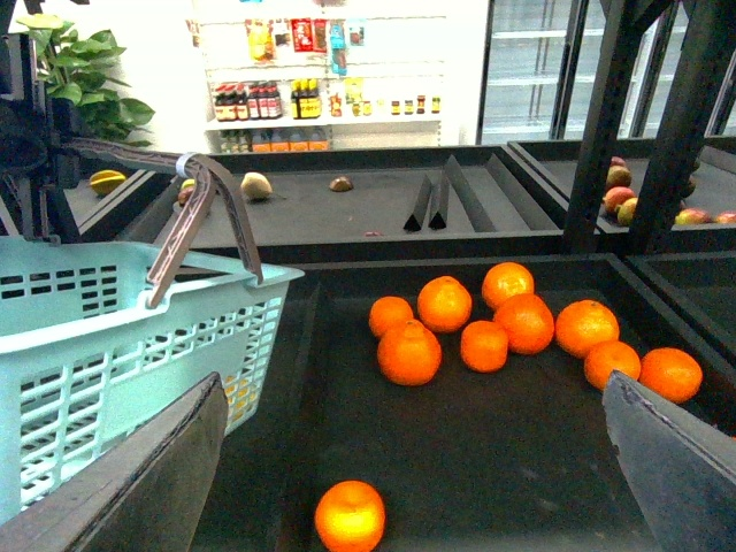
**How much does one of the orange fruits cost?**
I can't tell the price of the fruit from this photo.

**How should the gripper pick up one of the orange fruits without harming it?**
Close the jaws gently around its middle, using just enough force to keep it from slipping without bruising it.

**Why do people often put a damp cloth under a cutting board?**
The damp cloth keeps the board from sliding around while they chop.

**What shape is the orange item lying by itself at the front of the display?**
It is round, like a ball.

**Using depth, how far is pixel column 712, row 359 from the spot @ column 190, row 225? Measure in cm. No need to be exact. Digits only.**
69

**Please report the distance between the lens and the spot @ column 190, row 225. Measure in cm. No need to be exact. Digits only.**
33

